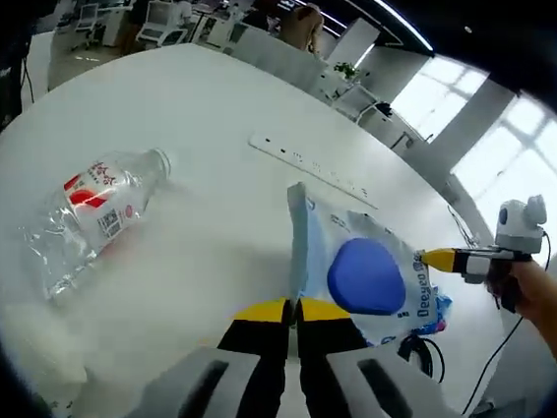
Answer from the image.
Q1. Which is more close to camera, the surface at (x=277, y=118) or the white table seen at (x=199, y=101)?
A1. The white table seen at (x=199, y=101)

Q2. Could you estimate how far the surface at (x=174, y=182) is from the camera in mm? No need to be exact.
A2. Roughly 208 mm

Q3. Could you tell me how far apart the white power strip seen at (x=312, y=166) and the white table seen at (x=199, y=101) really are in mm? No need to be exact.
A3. Roughly 253 mm

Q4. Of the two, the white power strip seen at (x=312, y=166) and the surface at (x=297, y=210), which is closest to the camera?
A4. The surface at (x=297, y=210)

